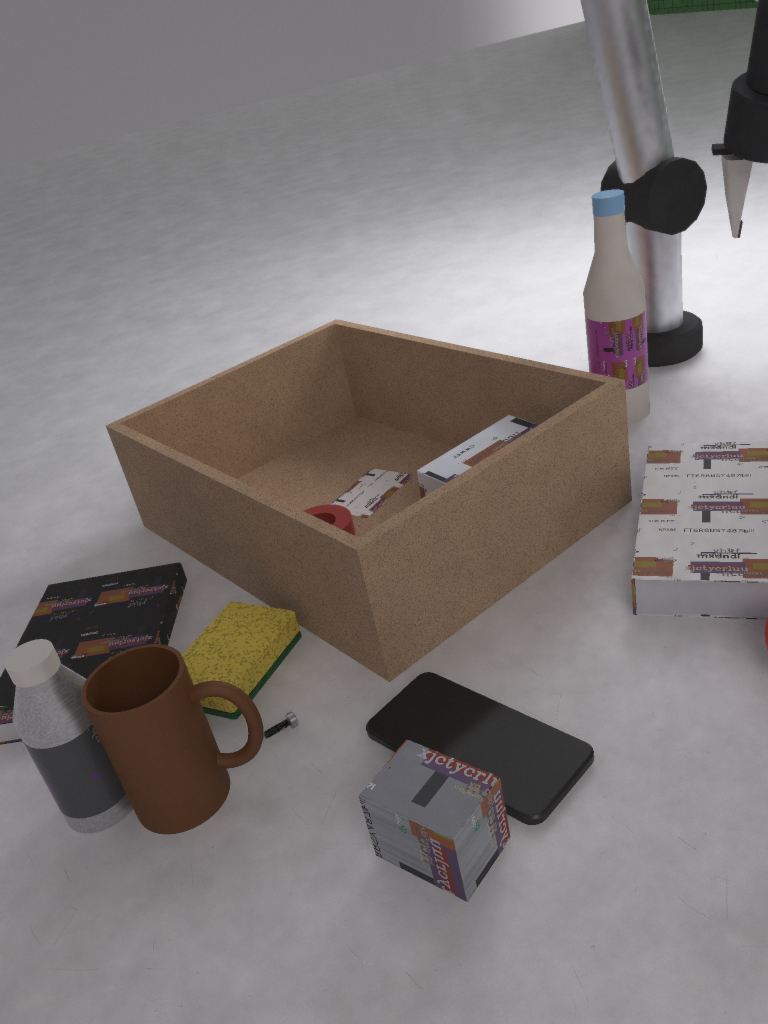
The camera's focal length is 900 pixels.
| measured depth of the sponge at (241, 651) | 0.694 m |
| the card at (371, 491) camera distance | 0.921 m |
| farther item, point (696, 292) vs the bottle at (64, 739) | Point (696, 292) |
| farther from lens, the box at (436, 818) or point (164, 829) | Point (164, 829) |
